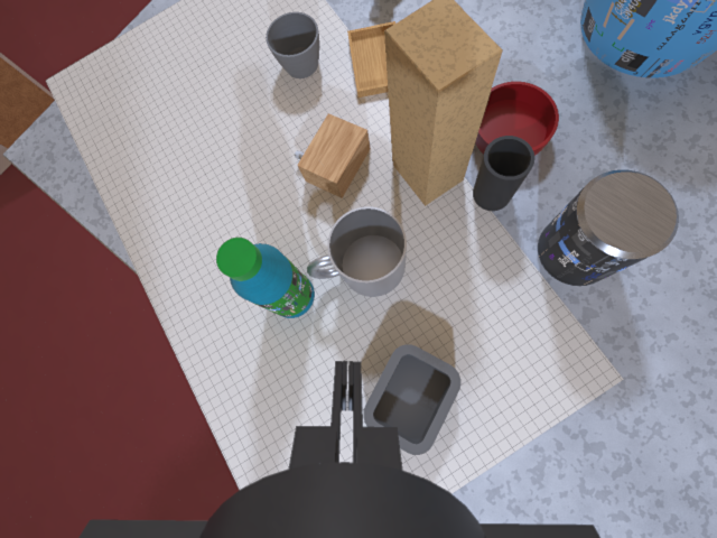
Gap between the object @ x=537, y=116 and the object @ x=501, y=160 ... 13mm
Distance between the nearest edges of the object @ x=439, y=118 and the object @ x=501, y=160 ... 11mm
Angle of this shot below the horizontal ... 75 deg
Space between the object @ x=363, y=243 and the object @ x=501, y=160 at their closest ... 93mm
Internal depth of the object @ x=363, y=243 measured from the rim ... 72mm
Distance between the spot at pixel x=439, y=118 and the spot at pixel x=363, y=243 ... 177mm
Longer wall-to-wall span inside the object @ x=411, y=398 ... 67mm
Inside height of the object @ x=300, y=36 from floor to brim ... 42mm
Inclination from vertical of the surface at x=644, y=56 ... 9 deg
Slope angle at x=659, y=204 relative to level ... 0 deg
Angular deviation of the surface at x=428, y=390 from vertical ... 90 deg
